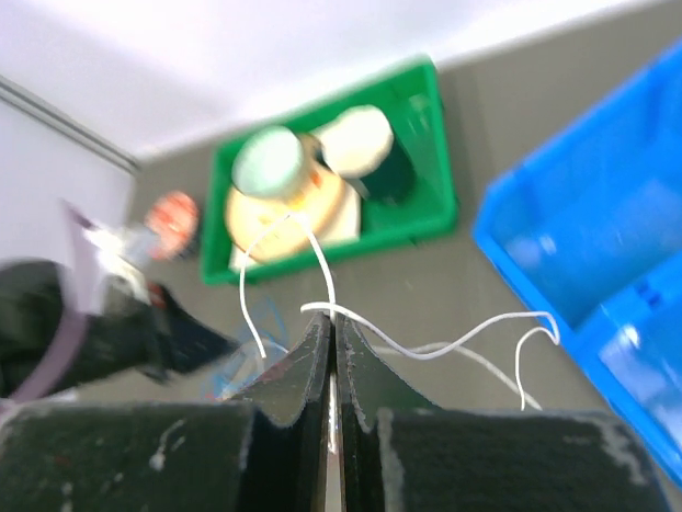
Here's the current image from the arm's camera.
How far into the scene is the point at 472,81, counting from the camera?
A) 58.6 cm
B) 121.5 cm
A
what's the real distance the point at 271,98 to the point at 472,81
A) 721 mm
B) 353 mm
B
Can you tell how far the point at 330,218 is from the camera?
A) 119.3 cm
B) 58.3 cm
B
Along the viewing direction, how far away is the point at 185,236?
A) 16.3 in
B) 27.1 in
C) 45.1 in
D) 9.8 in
B
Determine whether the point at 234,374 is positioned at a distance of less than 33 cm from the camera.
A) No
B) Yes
A
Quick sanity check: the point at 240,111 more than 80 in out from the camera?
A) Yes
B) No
B
